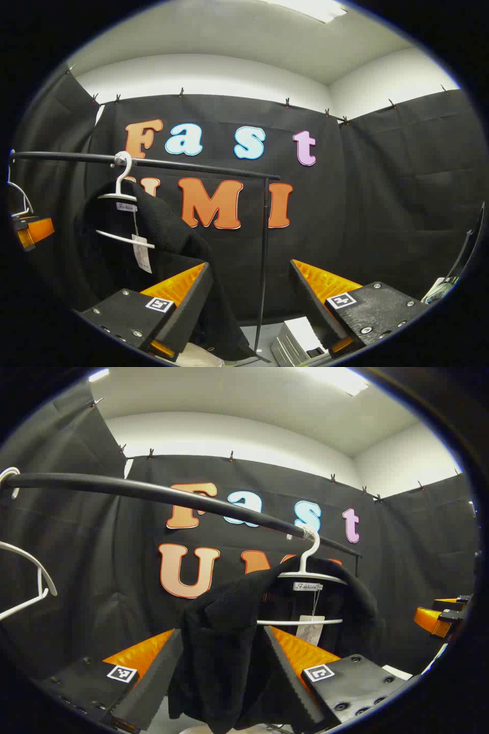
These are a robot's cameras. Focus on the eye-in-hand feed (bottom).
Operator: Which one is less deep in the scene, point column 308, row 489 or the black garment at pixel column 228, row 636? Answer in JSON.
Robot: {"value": "black garment at pixel column 228, row 636"}
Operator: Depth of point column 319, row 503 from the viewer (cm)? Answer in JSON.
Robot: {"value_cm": 99.9}
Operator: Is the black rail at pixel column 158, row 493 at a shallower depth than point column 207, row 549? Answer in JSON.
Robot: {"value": true}
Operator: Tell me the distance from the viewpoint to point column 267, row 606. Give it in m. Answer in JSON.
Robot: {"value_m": 0.288}
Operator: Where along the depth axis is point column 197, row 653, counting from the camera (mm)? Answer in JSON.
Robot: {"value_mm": 246}
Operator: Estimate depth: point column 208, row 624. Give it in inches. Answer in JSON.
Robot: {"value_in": 10.4}
